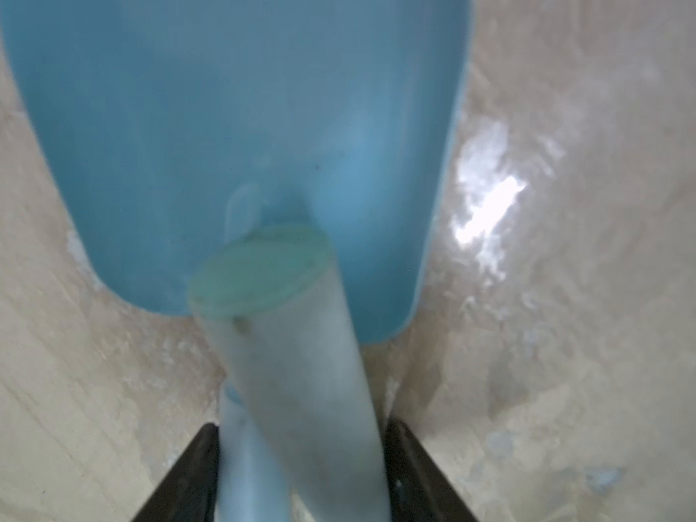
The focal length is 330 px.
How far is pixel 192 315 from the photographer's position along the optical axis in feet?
0.281

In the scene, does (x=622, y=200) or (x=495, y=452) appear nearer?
(x=622, y=200)

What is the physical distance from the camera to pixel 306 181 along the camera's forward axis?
72mm

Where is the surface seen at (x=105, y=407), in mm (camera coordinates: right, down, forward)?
(-81, 46, 100)

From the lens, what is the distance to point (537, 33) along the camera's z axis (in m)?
0.063

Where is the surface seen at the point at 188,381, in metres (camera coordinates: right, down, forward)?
(-0.048, 0.034, 0.094)

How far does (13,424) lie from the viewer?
0.106 meters

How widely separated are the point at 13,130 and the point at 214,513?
0.103m

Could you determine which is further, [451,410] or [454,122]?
[451,410]

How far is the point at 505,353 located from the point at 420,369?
0.020m

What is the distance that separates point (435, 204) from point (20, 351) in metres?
0.130

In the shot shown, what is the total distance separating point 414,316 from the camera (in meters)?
0.085

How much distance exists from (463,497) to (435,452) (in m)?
0.019

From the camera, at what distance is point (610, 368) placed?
88mm

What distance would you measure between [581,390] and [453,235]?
0.051 meters

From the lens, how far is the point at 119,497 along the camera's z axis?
118mm

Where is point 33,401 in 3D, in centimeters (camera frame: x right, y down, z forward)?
(-10.9, 4.6, 10.1)

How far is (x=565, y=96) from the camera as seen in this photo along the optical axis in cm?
6.7

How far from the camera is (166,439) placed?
4.11 inches

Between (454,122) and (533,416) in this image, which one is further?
(533,416)
